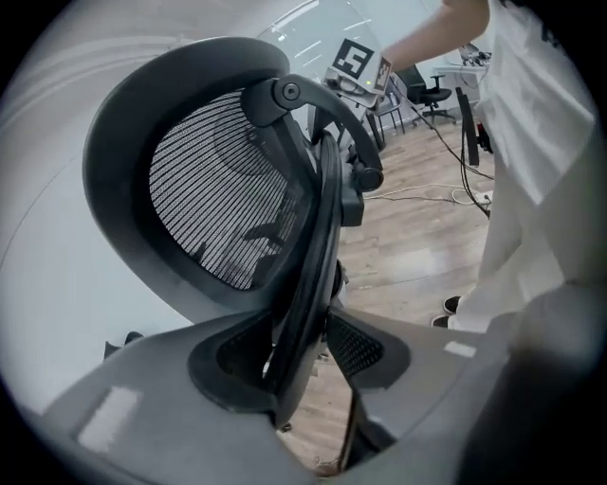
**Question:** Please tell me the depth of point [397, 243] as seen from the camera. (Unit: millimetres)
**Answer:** 988 millimetres

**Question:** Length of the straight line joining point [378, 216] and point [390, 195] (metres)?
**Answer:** 0.285 metres

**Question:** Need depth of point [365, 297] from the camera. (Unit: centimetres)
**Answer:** 93.0 centimetres

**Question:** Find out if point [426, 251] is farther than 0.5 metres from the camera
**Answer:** yes

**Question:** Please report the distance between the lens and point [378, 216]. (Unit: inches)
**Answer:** 48.3 inches

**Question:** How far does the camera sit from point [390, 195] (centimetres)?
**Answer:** 126.6 centimetres

